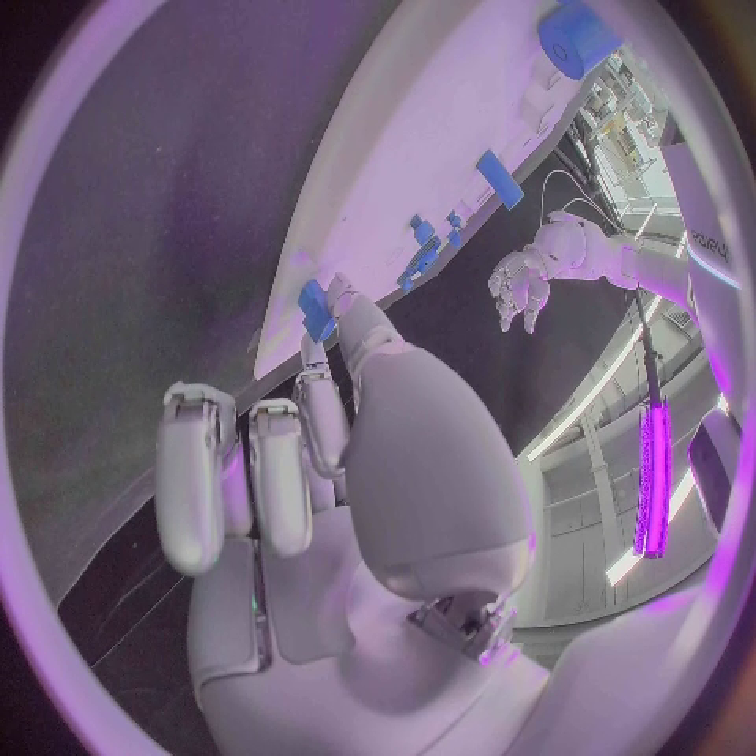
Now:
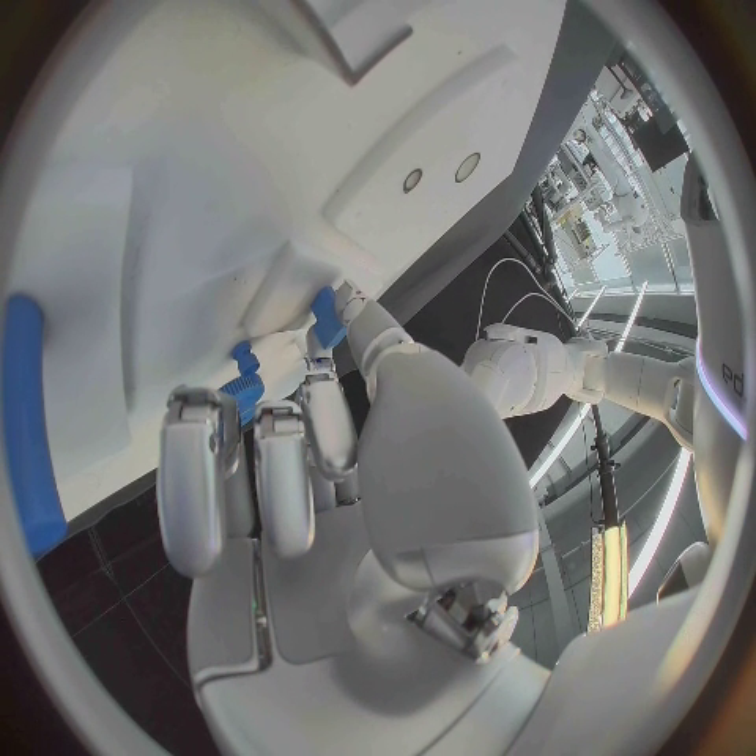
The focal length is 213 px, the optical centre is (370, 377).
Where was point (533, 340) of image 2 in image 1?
[580, 226]
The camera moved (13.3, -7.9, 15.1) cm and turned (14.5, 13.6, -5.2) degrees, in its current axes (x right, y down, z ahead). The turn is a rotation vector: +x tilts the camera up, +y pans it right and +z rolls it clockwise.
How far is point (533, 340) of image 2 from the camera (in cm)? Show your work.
Match in image 1: (580, 226)
Lens distortion: too large to triangulate
Estimated depth ≈ 22.0 cm
